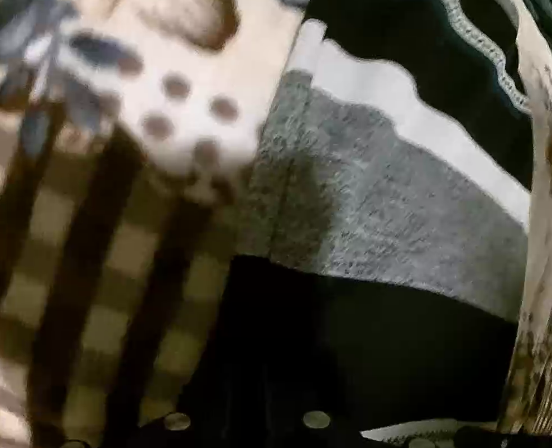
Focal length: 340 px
* **camera-to-black-grey-white striped garment seen at (378, 220) distance:** 16 cm
* **Euclidean distance the surface at (435, 5) to the surface at (315, 13):** 11 cm
* **farther item, the surface at (435, 5) vs the surface at (340, 56):** the surface at (435, 5)
